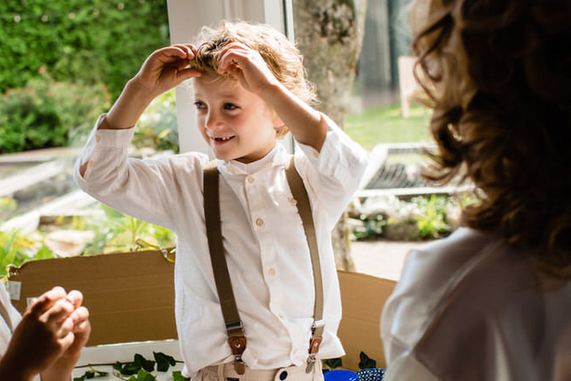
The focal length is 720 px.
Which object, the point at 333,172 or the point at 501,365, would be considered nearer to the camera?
the point at 501,365

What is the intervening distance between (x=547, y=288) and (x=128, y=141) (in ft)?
3.28

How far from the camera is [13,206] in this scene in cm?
216

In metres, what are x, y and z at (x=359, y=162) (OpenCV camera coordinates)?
(0.15, -0.06, 1.52)

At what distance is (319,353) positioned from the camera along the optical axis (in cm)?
158

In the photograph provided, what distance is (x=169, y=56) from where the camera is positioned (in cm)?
152

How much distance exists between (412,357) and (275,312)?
769mm

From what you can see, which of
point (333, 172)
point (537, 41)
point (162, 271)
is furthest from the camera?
point (162, 271)

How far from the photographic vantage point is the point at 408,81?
6.42 ft

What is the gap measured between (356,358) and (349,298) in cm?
15

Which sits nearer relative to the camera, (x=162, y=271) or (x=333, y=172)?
(x=333, y=172)

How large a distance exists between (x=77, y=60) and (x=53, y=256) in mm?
590

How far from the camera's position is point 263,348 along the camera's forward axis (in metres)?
1.52

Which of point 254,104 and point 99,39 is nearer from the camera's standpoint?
point 254,104

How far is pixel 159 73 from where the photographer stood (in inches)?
60.1

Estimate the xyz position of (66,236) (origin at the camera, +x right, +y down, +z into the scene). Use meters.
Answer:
(-0.68, 0.14, 2.18)

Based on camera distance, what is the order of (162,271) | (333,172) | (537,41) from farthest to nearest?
(162,271)
(333,172)
(537,41)

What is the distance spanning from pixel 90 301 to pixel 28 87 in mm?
684

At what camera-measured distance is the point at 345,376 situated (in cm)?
165

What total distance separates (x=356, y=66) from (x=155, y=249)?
758 mm

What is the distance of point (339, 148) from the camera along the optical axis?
149 cm

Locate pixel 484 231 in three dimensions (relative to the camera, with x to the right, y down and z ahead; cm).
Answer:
(22, 5, 80)

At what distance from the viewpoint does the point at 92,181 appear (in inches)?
59.5
